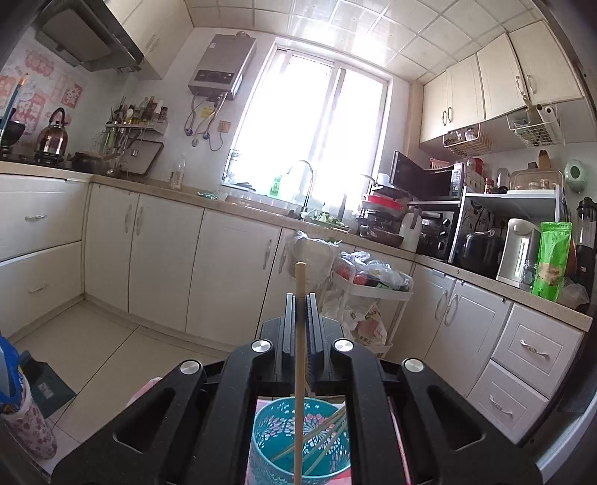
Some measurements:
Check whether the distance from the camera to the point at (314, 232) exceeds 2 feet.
yes
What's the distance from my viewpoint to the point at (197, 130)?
Approximately 4.6 feet.
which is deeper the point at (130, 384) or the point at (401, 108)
That would be the point at (401, 108).
